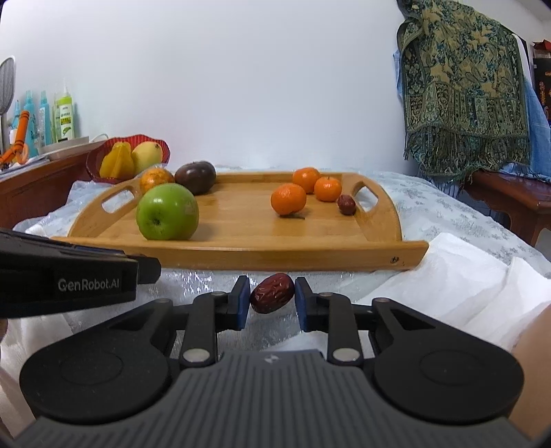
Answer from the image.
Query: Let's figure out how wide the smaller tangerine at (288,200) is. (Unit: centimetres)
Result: It's about 4.0 centimetres across.
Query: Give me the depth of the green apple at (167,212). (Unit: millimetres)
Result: Close to 207 millimetres.
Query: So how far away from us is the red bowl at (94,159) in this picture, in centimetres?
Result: Somewhere near 51.8 centimetres.
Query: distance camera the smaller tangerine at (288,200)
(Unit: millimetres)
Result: Somewhere near 276 millimetres.
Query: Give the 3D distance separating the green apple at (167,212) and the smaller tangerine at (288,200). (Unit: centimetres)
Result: About 12.8 centimetres apart.
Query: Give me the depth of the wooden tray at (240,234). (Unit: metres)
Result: It's 0.258 metres away.
